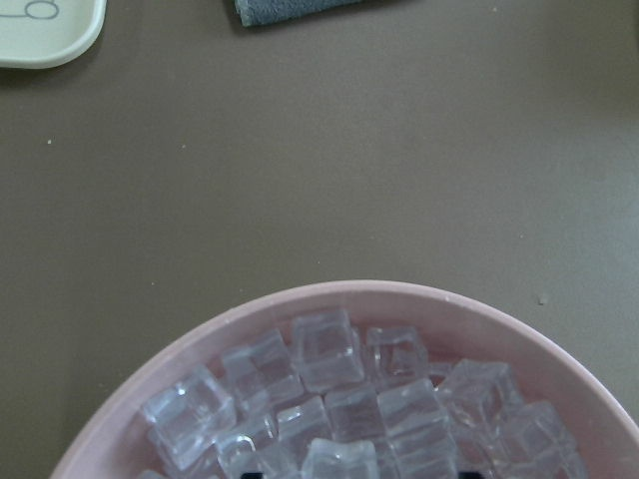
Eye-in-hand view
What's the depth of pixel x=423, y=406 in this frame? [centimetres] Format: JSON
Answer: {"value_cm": 17}
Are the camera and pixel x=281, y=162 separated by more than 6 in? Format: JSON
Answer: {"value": true}
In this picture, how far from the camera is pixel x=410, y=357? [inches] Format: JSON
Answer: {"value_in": 7}
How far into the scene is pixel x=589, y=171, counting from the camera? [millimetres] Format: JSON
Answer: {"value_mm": 270}
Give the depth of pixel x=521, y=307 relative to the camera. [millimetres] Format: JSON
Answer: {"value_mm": 249}
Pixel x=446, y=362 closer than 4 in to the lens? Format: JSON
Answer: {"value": false}
